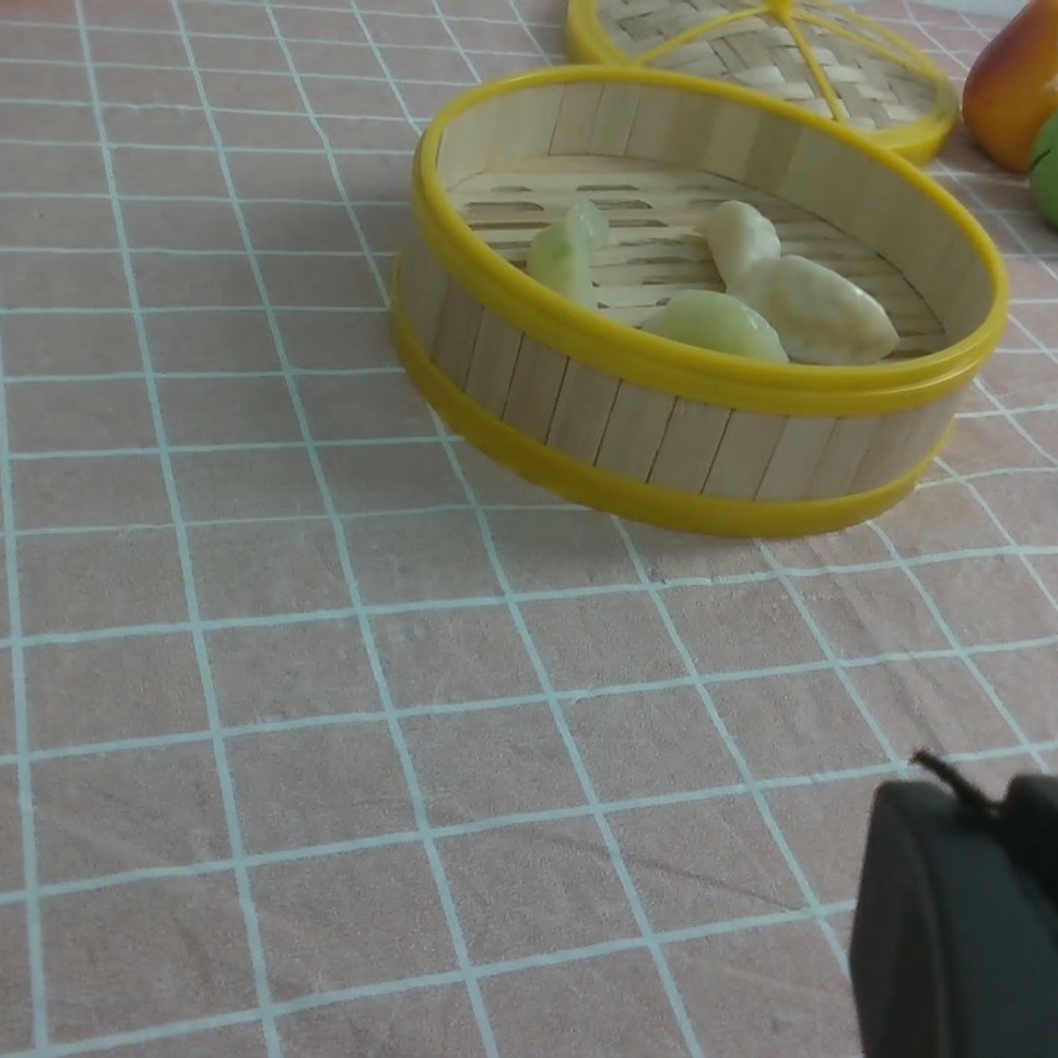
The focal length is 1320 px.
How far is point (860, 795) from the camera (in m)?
0.387
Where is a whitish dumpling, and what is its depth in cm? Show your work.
Location: (706, 318)
Edges: (663, 308), (778, 337)
Size in the image = √((778 - 663)² + (337 - 308)²) = 119 px
Physical size ≈ 4.1 cm
Depth = focal length · physical size / size in the image = 1320 · 4.1 / 119 = 45.5 cm
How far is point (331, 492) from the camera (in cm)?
43.6
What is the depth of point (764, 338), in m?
0.450
